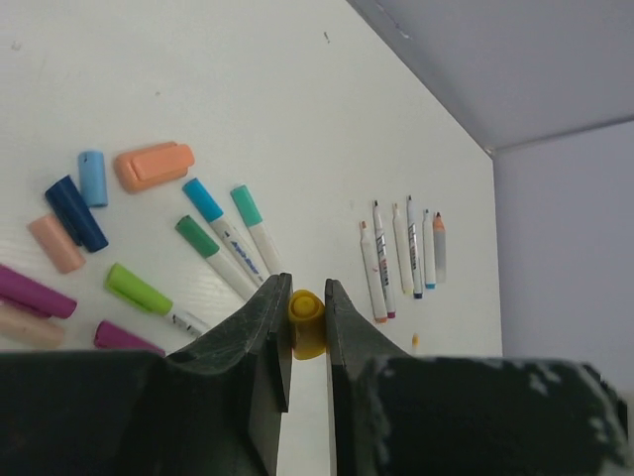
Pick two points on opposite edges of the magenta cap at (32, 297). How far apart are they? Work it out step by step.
Actual span ≈ 1.4 cm
Edge pixels: (26, 310), (39, 283)
Span in pixels = √((39 - 26)² + (310 - 283)²) = 30 px
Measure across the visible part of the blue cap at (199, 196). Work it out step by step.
Actual span ≈ 3.0 cm
Edge pixels: (188, 182), (216, 218)
Span in pixels = √((216 - 188)² + (218 - 182)²) = 46 px
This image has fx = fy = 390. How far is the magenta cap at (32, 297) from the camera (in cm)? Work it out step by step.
Distance from the camera = focal length · actual span / span in pixels = 390 · 1.4 / 30 = 18.2 cm
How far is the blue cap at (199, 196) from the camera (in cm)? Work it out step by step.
Distance from the camera = focal length · actual span / span in pixels = 390 · 3.0 / 46 = 25.4 cm
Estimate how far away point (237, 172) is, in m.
0.299
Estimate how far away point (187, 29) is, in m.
0.277
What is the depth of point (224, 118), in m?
0.295
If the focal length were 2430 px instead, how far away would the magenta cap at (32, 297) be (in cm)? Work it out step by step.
Distance from the camera = focal length · actual span / span in pixels = 2430 · 1.4 / 30 = 113.4 cm
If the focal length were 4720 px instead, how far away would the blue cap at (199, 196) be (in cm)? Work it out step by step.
Distance from the camera = focal length · actual span / span in pixels = 4720 · 3.0 / 46 = 307.8 cm
